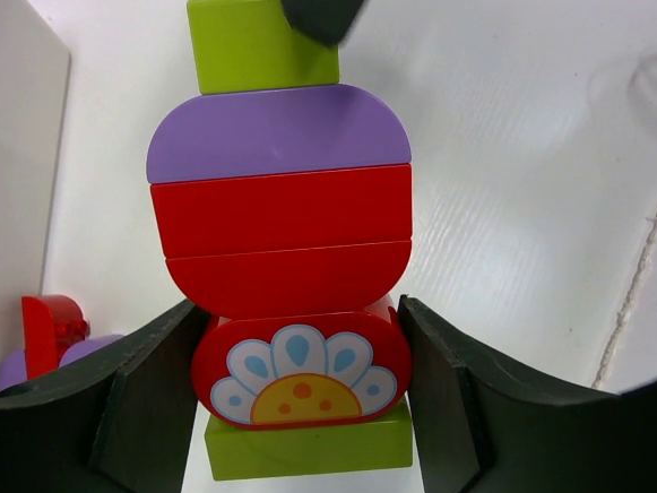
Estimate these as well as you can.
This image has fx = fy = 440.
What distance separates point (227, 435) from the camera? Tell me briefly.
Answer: Close to 127 mm.
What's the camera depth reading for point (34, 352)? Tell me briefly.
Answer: Somewhere near 262 mm.
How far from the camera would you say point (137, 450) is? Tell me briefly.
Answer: 90 mm or so.
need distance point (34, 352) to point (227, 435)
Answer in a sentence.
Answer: I'd say 200 mm.
